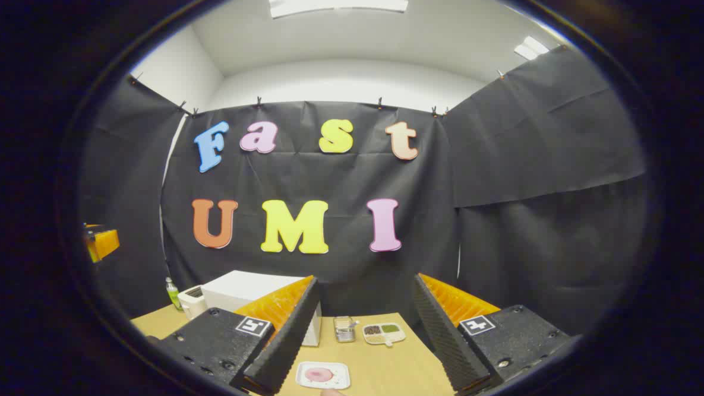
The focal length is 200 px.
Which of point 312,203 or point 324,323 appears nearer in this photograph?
point 324,323

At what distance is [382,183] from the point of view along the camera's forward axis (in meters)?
1.006

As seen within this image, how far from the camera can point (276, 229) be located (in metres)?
0.907

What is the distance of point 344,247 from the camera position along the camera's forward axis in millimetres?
916

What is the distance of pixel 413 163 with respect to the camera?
1.026 meters

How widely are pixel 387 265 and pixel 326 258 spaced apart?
1.035 ft

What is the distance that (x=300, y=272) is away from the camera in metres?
0.875

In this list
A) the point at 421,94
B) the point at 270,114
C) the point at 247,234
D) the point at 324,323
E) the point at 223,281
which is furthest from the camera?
the point at 421,94

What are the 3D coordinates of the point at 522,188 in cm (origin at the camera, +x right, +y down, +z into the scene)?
(70.1, -5.2, 54.8)

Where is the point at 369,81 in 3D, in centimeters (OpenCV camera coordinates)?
(14.4, -121.3, 143.7)

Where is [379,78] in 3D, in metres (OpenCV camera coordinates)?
(0.245, -1.304, 1.468)

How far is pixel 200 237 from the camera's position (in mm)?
776

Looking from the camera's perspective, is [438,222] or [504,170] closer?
[504,170]

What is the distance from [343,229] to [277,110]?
91.2cm

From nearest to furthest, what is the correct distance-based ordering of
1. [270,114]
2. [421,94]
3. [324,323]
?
[324,323] < [270,114] < [421,94]

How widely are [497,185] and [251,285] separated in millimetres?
1177

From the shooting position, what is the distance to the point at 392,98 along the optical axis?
1151 millimetres

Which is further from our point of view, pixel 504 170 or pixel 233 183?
pixel 233 183

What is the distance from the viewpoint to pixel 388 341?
516 millimetres

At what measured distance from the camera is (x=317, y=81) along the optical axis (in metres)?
1.380

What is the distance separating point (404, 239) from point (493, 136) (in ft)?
2.528

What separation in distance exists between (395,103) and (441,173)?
633 mm

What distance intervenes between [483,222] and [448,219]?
22.2cm
